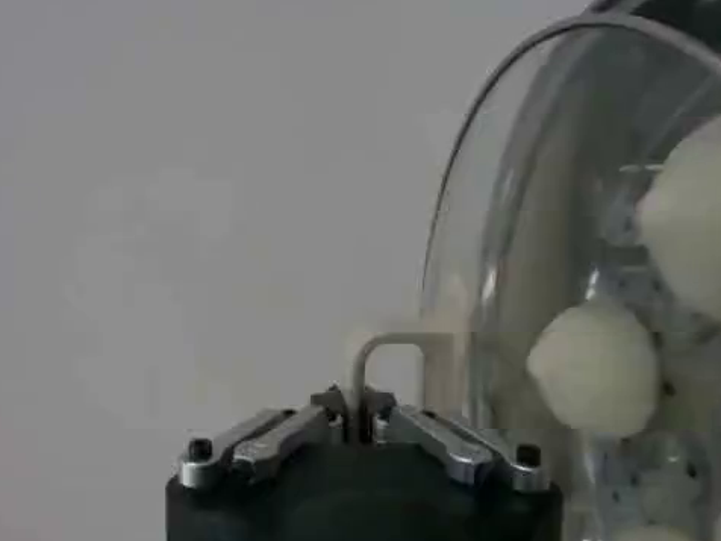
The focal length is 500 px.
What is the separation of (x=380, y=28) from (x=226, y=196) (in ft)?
0.68

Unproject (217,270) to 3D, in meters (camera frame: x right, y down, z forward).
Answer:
(-0.142, 0.000, 0.486)

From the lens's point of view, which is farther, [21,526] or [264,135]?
[21,526]

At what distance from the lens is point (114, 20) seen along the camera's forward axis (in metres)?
0.43

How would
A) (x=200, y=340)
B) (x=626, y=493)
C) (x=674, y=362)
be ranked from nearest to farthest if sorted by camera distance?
(x=674, y=362), (x=626, y=493), (x=200, y=340)

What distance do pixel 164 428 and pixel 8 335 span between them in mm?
186

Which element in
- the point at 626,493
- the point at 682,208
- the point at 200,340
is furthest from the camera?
the point at 200,340

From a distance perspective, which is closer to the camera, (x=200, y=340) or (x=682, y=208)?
(x=682, y=208)

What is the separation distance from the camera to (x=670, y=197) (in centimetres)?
18.0

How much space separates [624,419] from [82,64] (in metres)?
0.50

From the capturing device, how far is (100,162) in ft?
1.49

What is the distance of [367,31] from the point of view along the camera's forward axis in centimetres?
44.4

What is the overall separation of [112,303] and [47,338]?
8.0cm

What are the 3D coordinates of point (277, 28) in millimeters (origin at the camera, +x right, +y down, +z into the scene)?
(-74, -215, 438)

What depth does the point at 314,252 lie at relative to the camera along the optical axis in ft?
1.60

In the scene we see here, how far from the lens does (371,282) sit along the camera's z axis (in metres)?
0.50

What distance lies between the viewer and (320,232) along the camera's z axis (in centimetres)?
48.4

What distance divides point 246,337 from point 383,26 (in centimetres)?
32.2

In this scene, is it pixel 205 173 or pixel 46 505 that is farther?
pixel 46 505

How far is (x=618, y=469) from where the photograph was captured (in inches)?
11.30

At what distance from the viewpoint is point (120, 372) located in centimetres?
50.3

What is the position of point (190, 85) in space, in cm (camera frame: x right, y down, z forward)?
(-15.5, -16.8, 44.4)

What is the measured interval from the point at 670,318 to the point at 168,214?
40.7 centimetres
